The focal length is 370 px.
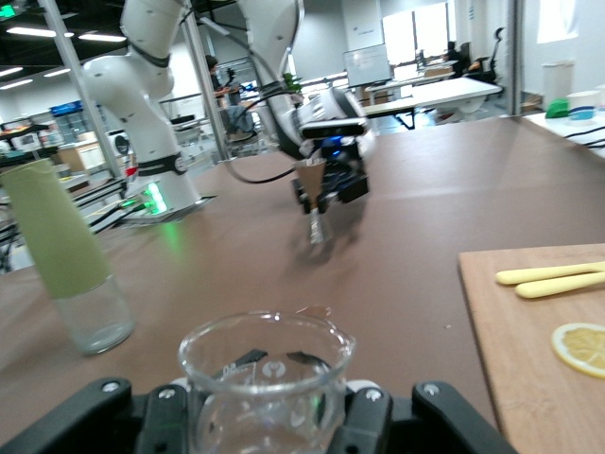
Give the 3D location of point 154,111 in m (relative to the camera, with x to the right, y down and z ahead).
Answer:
(-0.368, -0.288, 0.890)

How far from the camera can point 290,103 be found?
0.721 metres

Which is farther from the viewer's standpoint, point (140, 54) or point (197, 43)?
point (197, 43)

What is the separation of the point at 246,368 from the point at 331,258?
1.351 ft

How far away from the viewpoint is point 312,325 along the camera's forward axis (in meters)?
0.171

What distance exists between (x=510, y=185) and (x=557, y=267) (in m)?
0.352

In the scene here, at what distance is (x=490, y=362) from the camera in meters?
0.300

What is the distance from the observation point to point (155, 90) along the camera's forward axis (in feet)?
2.882

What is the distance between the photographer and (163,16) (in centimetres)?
79.0

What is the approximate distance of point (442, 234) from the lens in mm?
568

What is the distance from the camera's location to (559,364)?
0.930 ft

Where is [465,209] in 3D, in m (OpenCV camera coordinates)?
(0.280, -0.033, 0.635)

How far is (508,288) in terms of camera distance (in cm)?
38.3

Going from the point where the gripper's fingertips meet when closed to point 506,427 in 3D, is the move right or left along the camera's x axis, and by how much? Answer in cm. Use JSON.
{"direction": "right", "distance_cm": 14.8}

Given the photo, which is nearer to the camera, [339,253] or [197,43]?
[339,253]

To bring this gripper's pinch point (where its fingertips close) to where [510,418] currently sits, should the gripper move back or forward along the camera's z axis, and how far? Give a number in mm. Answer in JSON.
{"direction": "forward", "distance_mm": 89}

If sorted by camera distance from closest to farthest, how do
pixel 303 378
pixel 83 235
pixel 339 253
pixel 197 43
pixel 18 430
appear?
pixel 303 378
pixel 18 430
pixel 83 235
pixel 339 253
pixel 197 43

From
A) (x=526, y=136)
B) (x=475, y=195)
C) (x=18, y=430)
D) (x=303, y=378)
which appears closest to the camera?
(x=303, y=378)

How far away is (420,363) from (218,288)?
319 mm

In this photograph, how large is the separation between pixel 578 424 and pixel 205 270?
0.515 metres

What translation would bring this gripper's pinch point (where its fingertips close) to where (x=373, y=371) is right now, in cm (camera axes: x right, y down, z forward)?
(7.5, 7.3, 17.6)

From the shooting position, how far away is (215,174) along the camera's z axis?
1387 mm

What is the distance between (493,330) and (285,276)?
11.48 inches

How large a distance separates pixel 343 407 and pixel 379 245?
0.459 m

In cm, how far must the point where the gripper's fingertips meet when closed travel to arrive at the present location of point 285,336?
1.2

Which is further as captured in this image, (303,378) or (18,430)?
(18,430)

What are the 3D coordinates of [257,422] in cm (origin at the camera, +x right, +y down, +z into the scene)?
(-1.7, 6.8, 12.8)
